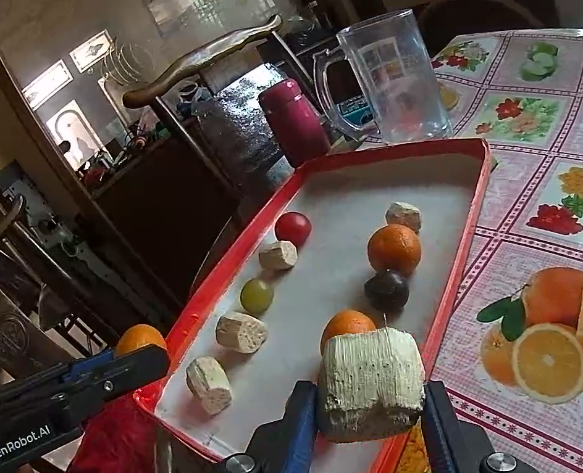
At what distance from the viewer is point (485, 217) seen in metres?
0.259

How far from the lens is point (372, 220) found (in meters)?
0.321

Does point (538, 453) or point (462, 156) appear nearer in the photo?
point (538, 453)

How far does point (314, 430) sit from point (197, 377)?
16.2cm

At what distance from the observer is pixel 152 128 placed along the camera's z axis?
4.216 ft

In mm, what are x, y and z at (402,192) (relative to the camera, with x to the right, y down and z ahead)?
(99, -42, 332)

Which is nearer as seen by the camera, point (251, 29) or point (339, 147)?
point (339, 147)

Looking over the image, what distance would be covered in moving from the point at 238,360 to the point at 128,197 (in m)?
1.031

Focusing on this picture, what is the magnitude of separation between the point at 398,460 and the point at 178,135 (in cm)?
72.7

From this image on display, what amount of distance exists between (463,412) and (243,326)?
15.7 centimetres

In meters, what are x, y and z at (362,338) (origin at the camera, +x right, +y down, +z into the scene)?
(0.021, 0.031, 0.110)

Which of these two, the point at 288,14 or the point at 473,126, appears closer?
the point at 473,126

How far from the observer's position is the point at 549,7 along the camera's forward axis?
109.7 centimetres

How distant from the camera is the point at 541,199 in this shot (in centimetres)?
24.2

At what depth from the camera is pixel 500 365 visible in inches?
6.54

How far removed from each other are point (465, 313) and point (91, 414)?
0.687 ft

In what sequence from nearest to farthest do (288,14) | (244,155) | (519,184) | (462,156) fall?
1. (519,184)
2. (462,156)
3. (244,155)
4. (288,14)

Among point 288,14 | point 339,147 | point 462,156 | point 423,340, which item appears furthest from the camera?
point 288,14

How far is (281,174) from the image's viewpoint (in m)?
0.622

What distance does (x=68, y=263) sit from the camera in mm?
1085

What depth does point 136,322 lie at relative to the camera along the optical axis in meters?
1.227

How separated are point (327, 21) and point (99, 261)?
1.295 meters

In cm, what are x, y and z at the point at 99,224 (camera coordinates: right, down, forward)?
(-62.6, -5.8, 112.5)
